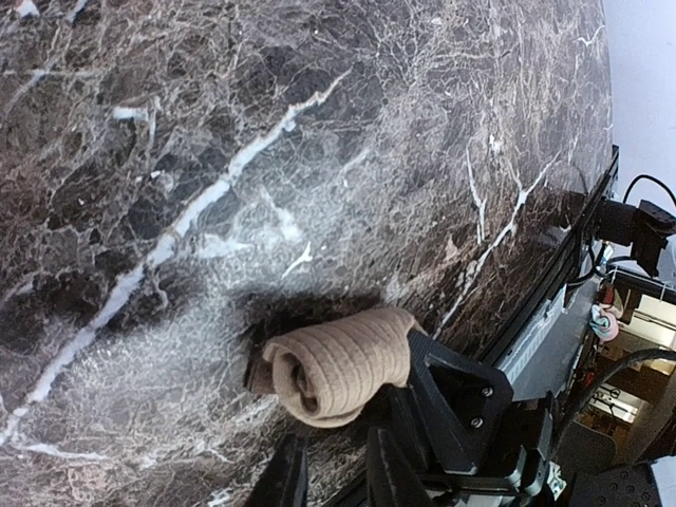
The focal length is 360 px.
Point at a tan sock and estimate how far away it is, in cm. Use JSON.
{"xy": [338, 363], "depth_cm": 13.4}
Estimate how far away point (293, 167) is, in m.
0.134
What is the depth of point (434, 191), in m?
0.189
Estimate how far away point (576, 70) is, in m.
0.299
